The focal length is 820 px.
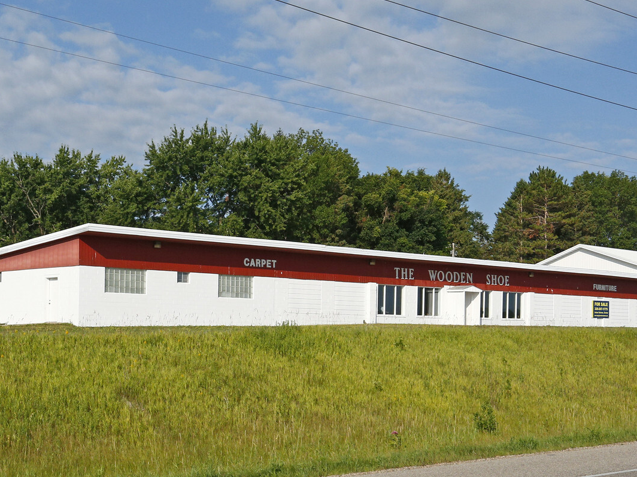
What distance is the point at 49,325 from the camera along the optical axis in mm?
29407

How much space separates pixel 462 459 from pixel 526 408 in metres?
7.42

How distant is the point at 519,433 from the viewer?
1733 centimetres

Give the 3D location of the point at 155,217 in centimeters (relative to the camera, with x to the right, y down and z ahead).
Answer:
(-1388, -175, 6889)

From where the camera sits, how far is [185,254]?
33054 mm

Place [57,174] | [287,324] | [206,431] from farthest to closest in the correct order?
[57,174] → [287,324] → [206,431]

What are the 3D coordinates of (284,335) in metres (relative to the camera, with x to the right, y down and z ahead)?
(-0.97, 2.77, 23.08)

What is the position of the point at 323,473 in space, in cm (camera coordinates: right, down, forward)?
(8, 365, 1255)

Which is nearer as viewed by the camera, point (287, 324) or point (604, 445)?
point (604, 445)

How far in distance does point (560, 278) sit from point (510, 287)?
456 centimetres

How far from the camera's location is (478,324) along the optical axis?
4301cm

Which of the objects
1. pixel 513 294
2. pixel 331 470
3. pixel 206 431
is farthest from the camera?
pixel 513 294

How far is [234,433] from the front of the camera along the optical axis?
51.9 ft

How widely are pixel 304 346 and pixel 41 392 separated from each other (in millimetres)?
8830

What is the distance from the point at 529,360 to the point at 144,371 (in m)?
14.0

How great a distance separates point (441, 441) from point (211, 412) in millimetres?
4681

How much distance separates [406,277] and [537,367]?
628 inches

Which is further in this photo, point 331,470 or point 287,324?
point 287,324

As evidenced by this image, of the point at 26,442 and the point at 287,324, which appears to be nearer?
the point at 26,442

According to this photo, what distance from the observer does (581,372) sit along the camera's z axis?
87.7ft

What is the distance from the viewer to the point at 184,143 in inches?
2717

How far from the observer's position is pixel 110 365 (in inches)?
716

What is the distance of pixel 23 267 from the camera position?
3345 centimetres
